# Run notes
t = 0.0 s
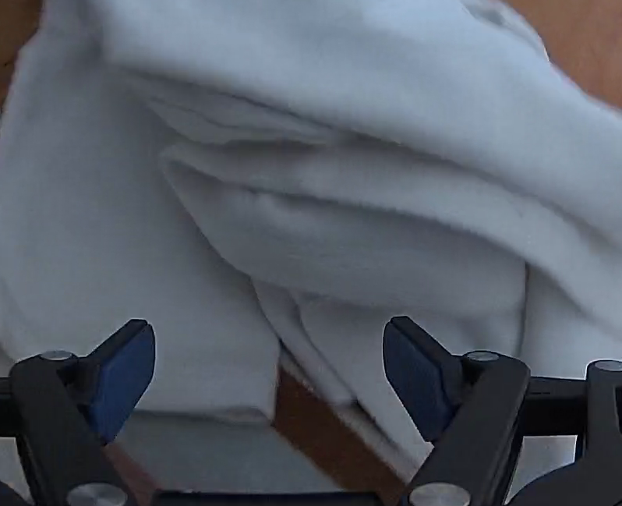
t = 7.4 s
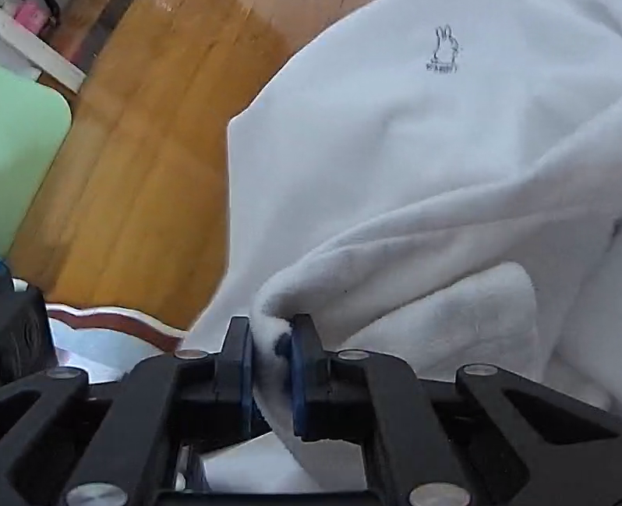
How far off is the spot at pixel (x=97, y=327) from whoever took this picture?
Depth: 588 millimeters.

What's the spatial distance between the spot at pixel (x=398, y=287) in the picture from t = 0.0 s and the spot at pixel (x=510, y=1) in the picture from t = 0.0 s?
Around 293 millimeters, point to point.

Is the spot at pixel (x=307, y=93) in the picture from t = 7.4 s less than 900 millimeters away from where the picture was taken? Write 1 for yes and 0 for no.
1

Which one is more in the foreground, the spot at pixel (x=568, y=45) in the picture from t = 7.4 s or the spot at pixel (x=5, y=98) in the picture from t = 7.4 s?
The spot at pixel (x=568, y=45) in the picture from t = 7.4 s is in front.

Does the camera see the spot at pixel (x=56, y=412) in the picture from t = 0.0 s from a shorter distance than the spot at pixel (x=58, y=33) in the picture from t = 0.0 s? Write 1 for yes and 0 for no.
1

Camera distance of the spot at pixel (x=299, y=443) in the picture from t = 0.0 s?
It's about 201 millimeters away.

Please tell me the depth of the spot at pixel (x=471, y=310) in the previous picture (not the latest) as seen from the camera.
That's 180 millimeters.

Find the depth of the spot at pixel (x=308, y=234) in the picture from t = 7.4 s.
Close to 382 millimeters.

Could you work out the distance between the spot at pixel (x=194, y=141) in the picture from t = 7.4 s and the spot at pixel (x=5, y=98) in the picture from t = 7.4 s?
~545 millimeters

